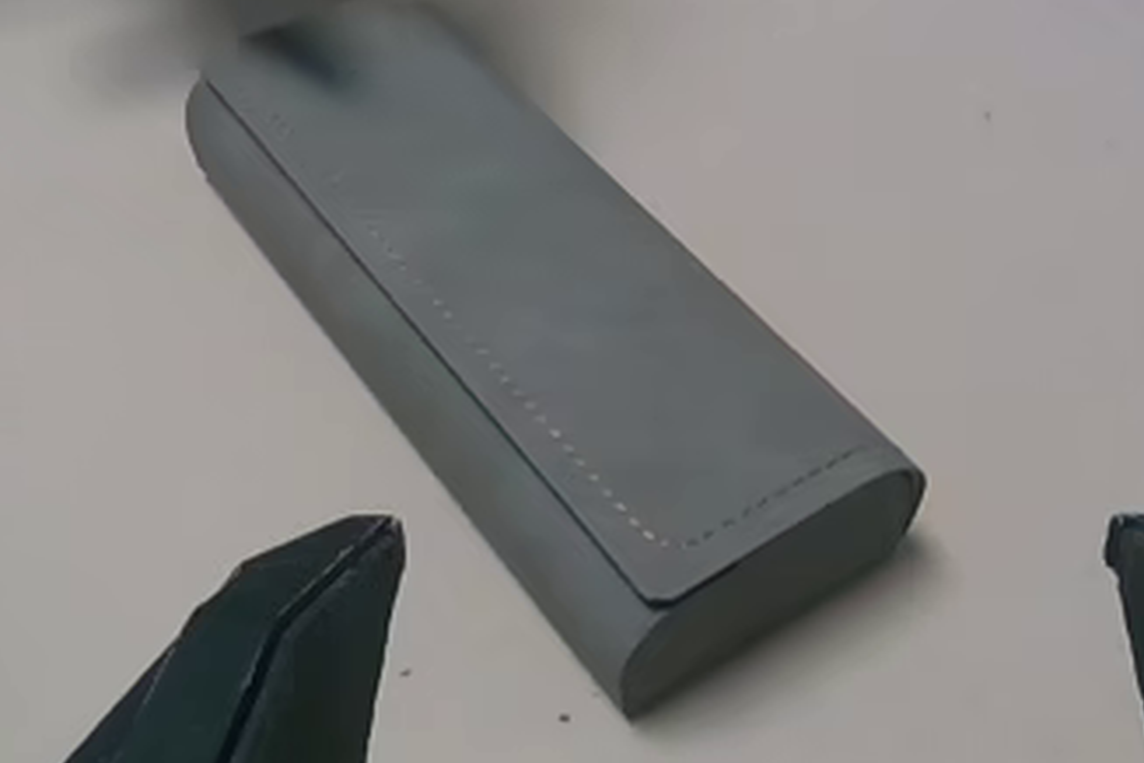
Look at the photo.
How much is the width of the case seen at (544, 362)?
5.6 cm.
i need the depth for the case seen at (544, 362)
21.5 cm.
